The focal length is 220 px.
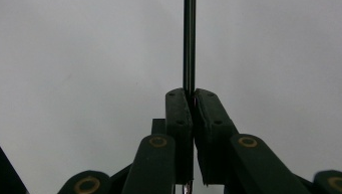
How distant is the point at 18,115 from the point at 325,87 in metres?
0.222

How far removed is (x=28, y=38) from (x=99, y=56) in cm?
6.0

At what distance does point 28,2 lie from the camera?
0.565ft

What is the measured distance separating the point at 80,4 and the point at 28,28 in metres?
0.046

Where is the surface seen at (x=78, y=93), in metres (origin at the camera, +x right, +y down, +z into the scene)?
(-0.068, -0.002, 0.161)

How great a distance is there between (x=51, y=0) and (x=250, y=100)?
0.561 feet

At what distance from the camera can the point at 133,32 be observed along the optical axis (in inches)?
6.44

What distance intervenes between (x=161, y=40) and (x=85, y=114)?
0.077m

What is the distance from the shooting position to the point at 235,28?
6.25 inches

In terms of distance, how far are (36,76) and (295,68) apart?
7.50 inches

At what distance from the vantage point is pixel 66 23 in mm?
168

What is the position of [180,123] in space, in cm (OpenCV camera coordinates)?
(0.3, 0.9, 7.6)

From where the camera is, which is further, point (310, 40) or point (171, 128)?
point (310, 40)

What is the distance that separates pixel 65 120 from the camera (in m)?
0.160

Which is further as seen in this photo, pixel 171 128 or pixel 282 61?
pixel 282 61

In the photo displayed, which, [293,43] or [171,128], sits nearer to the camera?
[171,128]

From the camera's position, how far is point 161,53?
0.526 ft

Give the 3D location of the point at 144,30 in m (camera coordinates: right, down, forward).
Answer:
(-0.020, -0.050, 0.163)

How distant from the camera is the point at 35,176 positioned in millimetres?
157

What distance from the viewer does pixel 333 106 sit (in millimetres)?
148

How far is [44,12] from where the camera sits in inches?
6.70
